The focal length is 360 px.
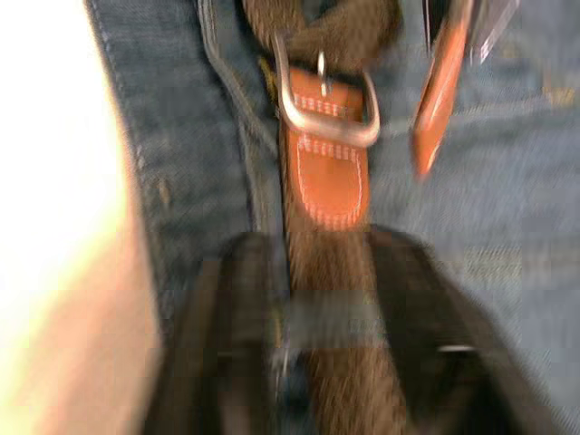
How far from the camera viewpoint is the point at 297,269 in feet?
0.362

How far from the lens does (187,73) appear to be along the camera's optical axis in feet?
0.423

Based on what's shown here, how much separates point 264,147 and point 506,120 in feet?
0.386

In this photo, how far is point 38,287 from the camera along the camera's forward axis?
4.03 inches

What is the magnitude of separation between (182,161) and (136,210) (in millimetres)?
22

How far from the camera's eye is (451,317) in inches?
2.54

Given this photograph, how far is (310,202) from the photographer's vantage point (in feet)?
0.367

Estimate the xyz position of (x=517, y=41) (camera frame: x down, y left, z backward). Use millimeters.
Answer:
(-91, -120, -187)

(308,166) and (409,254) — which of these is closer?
(409,254)

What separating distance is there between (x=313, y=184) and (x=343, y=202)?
0.45 inches

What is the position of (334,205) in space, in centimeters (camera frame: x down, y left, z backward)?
(-0.3, -1.5, -11.4)

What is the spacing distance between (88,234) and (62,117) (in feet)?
0.141

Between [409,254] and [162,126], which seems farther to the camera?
[162,126]

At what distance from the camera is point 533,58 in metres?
0.183

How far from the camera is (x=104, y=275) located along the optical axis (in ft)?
0.354

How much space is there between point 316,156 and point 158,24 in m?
0.079

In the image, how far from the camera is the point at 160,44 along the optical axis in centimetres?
13.0

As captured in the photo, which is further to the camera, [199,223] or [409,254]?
[199,223]

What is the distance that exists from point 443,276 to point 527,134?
131mm

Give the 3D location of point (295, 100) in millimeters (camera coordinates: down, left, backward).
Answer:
(-38, -2, -119)

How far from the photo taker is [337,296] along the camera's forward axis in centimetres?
10.5
